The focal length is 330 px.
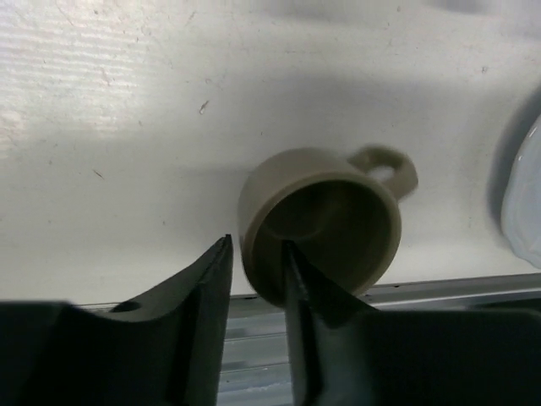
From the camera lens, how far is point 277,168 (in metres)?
0.149

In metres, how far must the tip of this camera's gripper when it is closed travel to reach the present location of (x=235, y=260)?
0.046

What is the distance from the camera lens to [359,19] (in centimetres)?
14.9

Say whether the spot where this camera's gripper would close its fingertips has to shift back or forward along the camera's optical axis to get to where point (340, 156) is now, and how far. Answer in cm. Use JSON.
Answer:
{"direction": "forward", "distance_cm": 2.7}

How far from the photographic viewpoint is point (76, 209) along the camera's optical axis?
0.523ft

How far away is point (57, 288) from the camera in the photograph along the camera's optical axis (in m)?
0.175

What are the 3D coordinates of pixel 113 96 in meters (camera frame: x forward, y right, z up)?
(0.142, -0.067, 0.047)

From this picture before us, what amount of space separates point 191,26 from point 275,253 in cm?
10.4

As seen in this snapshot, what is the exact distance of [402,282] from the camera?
227 mm

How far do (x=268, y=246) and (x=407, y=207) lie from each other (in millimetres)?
99

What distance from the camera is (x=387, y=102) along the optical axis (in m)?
0.169

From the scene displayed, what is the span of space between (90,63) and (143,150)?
1.60 inches

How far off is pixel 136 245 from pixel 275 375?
142 mm

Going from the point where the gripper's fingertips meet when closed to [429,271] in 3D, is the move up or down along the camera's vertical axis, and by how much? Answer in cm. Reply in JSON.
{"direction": "down", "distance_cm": 2.8}

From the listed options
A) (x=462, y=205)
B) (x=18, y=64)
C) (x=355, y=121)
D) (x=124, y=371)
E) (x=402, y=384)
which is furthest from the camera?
(x=462, y=205)

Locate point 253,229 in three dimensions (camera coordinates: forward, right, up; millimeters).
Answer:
(120, -6, -9)

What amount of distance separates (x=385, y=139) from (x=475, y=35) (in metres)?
0.065

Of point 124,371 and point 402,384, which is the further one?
point 124,371

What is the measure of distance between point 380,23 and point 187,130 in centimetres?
10.3

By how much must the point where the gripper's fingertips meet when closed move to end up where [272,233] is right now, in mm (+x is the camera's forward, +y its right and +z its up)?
(10, 8, 4)

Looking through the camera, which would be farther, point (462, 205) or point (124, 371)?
point (462, 205)

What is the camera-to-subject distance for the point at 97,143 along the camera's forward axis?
14.9 centimetres

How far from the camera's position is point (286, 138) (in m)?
0.166

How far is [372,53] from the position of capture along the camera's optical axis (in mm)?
157

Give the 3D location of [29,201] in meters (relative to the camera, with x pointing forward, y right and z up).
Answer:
(0.153, -0.112, 0.002)

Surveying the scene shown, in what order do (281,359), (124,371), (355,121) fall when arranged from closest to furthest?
(124,371) → (355,121) → (281,359)

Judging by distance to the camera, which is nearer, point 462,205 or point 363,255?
point 363,255
